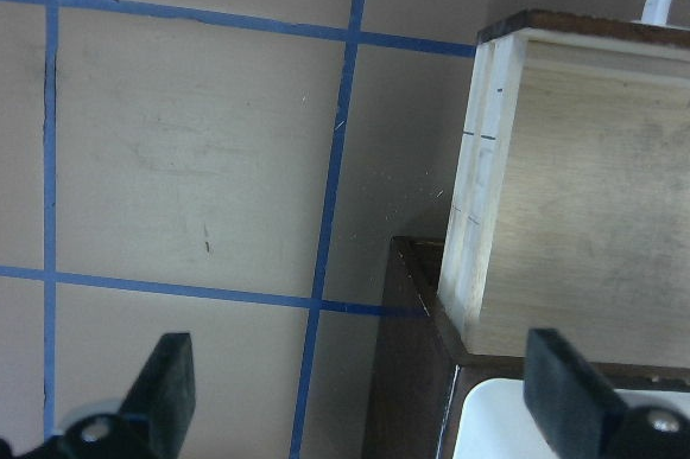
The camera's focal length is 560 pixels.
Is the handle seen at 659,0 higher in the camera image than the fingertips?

Yes.

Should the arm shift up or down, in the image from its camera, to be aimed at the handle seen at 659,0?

Up.

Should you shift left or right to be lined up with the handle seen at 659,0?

Right.

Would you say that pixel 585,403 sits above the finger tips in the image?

No.

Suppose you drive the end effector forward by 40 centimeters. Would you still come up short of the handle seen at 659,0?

No.

